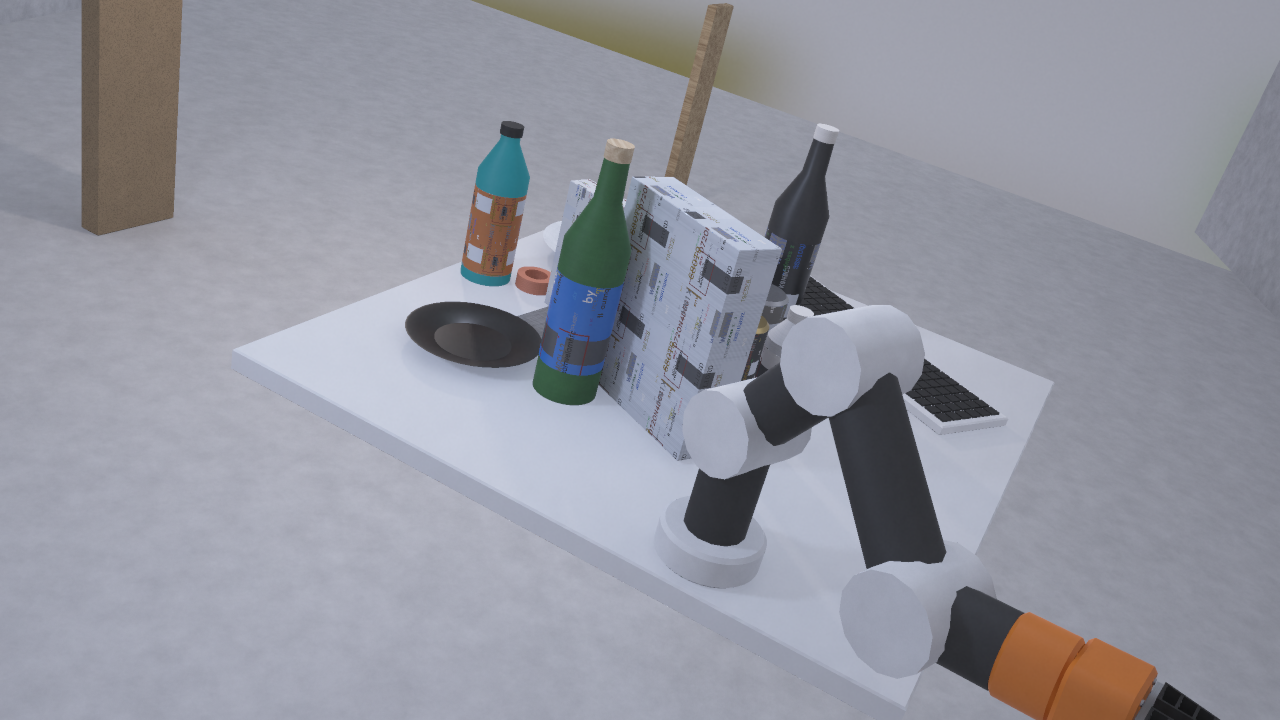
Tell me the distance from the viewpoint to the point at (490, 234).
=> 1.44 m
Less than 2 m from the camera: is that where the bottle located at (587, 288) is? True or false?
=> true
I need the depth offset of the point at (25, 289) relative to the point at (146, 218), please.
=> -0.43 m
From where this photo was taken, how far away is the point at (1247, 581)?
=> 2.63 m
